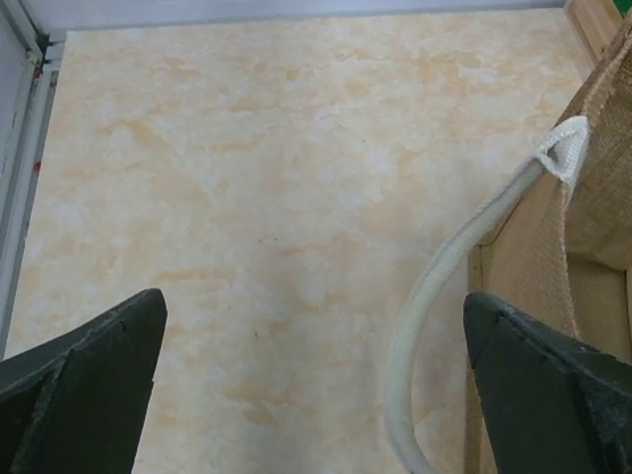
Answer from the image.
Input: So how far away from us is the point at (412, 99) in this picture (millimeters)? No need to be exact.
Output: 560 mm
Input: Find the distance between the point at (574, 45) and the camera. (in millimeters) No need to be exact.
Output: 603 mm
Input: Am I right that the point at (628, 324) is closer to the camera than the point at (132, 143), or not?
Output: Yep
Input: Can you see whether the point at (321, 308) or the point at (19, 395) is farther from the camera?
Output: The point at (321, 308)
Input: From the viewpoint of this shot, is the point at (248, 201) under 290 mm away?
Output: Nope
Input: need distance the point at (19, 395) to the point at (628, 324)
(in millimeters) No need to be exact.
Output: 477 mm
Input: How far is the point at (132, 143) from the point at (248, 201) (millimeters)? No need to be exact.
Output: 142 mm
